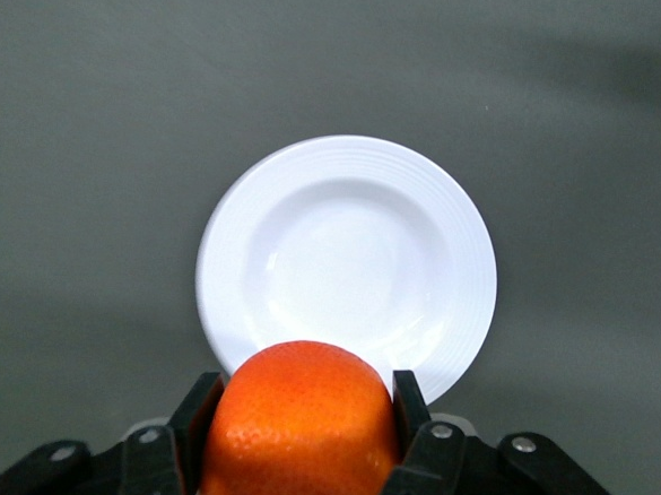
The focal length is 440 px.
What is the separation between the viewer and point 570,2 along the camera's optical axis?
0.333 metres

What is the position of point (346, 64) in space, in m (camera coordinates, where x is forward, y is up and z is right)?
(0.344, 0.144, 0.013)

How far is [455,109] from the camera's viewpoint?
34.5 centimetres

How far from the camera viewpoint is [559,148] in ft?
1.134

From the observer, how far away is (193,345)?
1.237 feet

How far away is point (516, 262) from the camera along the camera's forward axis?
35.7 centimetres

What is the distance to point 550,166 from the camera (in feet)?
1.141

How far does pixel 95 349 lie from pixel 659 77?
0.514 m

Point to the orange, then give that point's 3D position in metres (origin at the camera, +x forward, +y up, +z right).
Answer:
[301, 426], at (0.123, -0.050, -0.008)

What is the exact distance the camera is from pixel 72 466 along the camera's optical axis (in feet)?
0.334

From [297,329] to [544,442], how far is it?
10.37 inches

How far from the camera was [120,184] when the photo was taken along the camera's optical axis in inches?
14.27

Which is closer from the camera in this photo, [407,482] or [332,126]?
[407,482]

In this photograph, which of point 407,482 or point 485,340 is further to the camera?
point 485,340

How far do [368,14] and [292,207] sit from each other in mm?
163

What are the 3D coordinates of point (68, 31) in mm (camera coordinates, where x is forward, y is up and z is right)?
(349, 173, -210)

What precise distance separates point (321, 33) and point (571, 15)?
7.67 inches

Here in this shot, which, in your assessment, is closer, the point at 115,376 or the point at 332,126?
the point at 332,126
